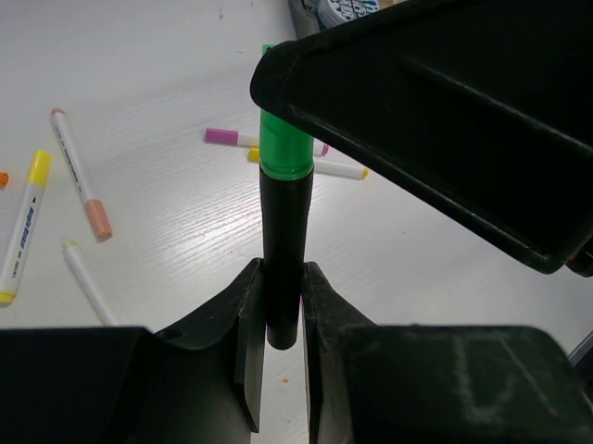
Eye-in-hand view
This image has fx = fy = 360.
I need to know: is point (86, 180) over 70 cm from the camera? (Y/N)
N
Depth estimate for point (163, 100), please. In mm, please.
345
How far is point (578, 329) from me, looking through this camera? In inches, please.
15.3
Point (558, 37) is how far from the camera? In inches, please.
2.7
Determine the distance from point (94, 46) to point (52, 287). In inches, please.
9.1
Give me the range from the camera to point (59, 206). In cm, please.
28.9
